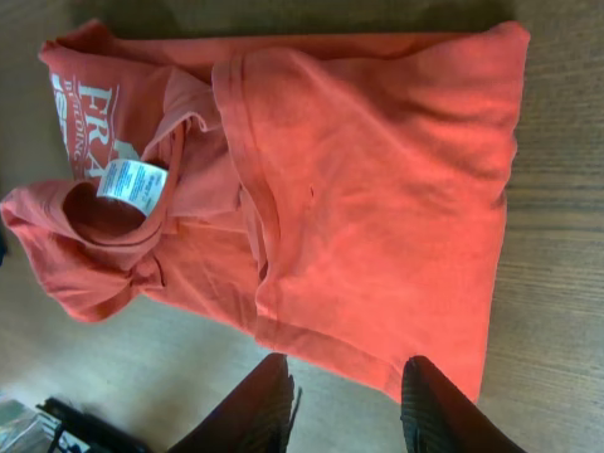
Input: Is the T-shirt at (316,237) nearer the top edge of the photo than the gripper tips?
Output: yes
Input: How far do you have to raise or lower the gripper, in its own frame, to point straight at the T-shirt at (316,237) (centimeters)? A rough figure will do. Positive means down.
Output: 3
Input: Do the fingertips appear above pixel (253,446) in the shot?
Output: yes
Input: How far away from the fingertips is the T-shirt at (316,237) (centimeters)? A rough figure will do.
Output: 14
